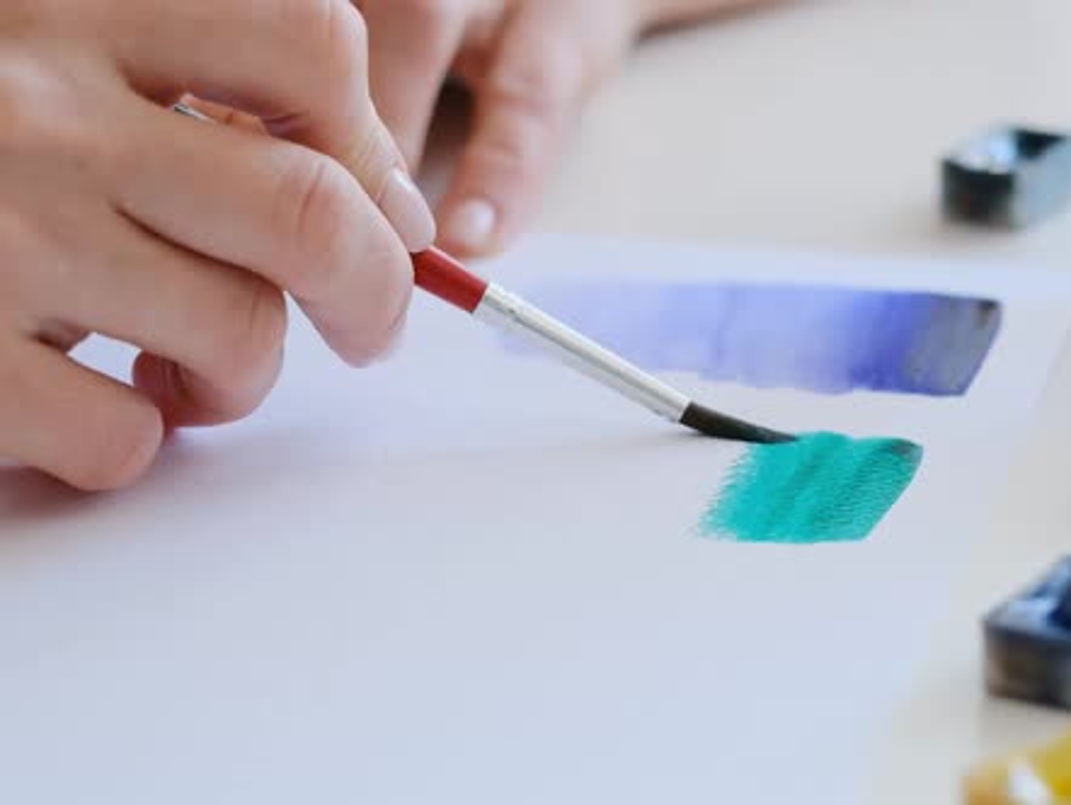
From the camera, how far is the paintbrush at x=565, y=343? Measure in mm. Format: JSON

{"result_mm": 444}

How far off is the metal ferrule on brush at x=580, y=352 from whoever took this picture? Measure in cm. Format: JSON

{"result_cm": 44.4}

